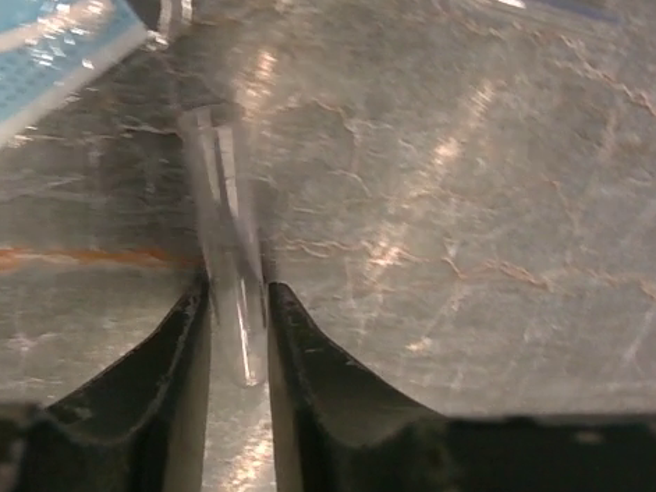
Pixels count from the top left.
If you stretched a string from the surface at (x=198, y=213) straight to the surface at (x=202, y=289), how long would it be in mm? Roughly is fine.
17 millimetres.
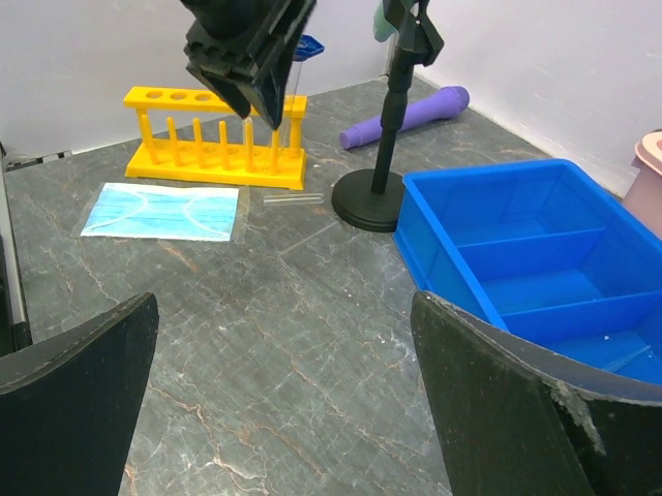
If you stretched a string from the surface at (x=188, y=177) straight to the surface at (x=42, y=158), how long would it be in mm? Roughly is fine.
243 millimetres.
